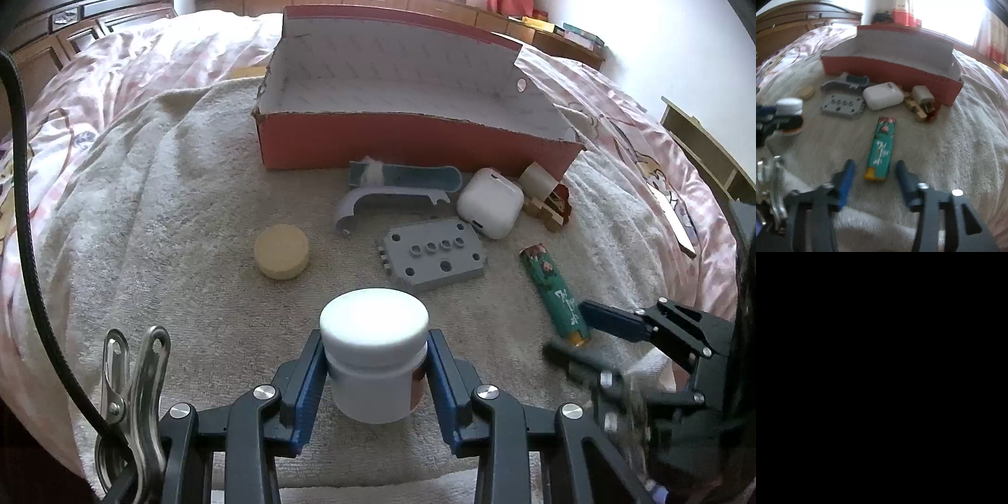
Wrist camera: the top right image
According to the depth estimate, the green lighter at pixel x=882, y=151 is 12.2 cm from the camera.
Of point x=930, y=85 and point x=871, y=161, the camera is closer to point x=871, y=161.
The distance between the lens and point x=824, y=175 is 11.1 cm.
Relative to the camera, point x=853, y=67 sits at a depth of 19.4 cm.
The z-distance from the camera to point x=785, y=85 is 20.8 cm.
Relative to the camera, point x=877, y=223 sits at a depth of 7.3 cm.
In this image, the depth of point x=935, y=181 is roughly 11.3 cm.
